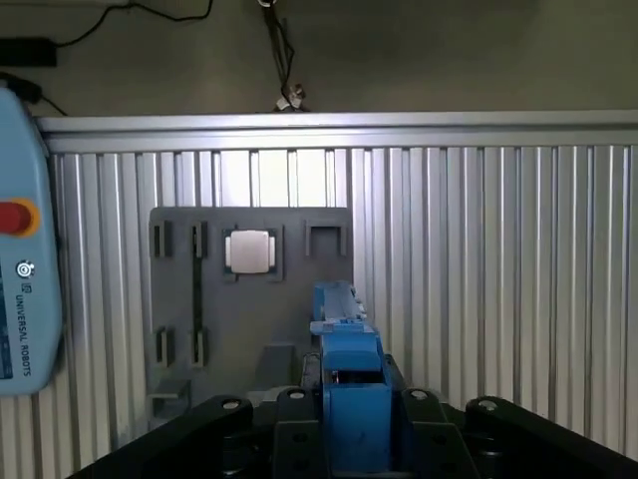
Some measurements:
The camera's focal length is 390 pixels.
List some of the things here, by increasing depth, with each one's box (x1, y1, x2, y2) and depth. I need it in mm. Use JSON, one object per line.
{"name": "white square block", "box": [226, 231, 274, 273], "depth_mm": 390}
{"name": "gray plastic board", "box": [146, 208, 353, 420], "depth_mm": 406}
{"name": "black power adapter", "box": [0, 37, 57, 67], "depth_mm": 1185}

